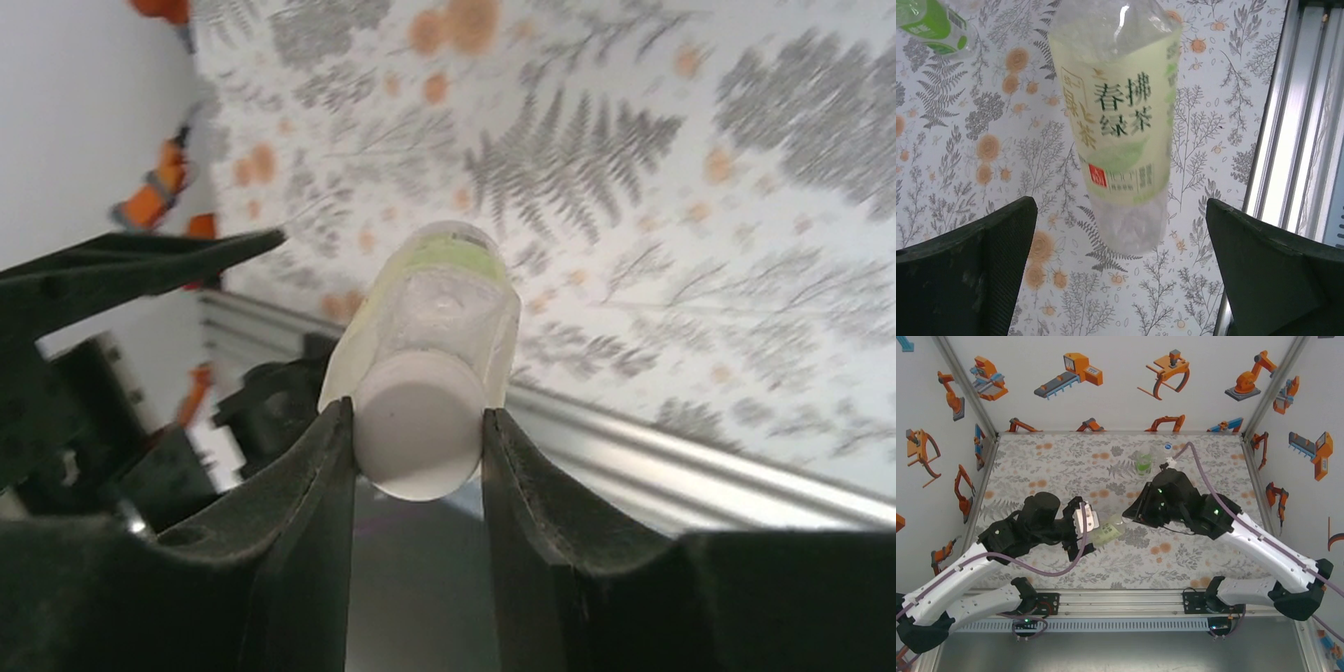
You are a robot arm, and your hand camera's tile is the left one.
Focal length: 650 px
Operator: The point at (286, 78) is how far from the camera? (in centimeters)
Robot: 57.3 centimeters
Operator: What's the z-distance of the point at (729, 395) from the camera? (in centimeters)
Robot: 38.5 centimeters
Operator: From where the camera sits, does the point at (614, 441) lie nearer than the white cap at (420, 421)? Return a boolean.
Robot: false
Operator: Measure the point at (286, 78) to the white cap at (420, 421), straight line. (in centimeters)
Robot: 51.9 centimeters
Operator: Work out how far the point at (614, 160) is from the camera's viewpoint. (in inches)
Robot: 15.4 inches
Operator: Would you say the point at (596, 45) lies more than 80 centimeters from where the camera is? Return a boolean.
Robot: false
